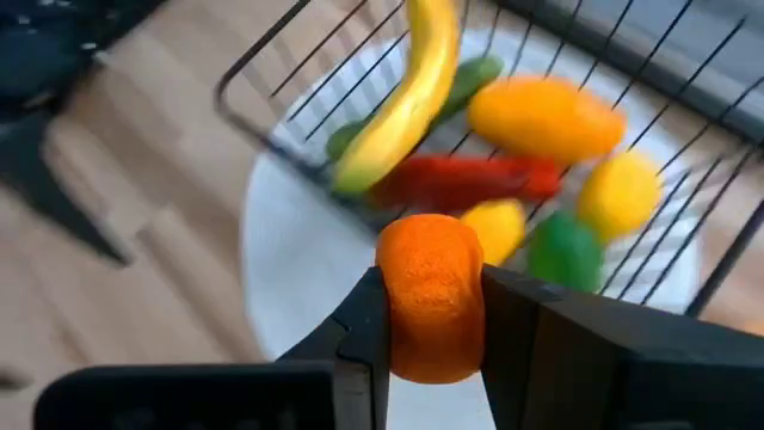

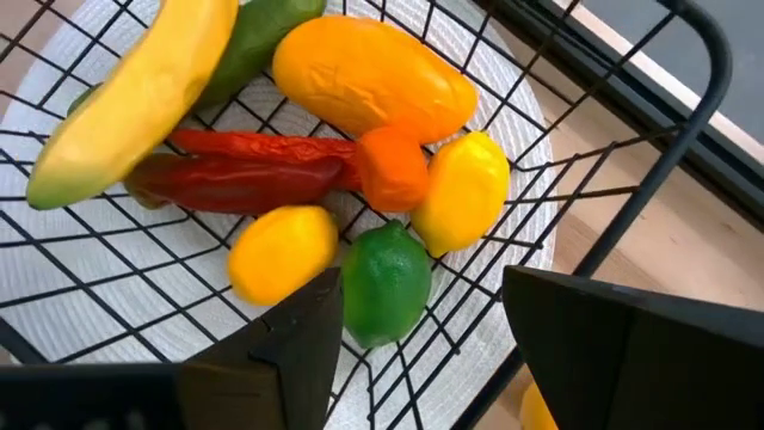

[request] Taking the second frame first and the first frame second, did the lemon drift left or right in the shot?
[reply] right
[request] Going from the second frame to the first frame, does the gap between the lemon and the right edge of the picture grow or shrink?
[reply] shrink
